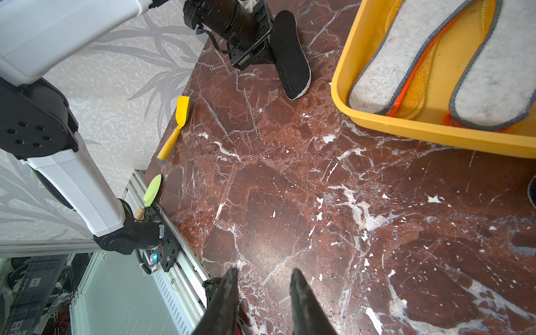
Is the strip of image to the left of the storage box seen at (460, 40) wider than the strip to its right?
A. no
B. yes
B
With sorted(objs, key=lambda o: -o.x), would the grey felt insole seen at (475, 109) appear after or before a detection at the image's centre column?
A. after
B. before
B
If you stood where the camera is, facing the same way, which way, left or right, would you turn your head to look straight at the grey felt insole seen at (475, 109)?
A. right
B. left
A
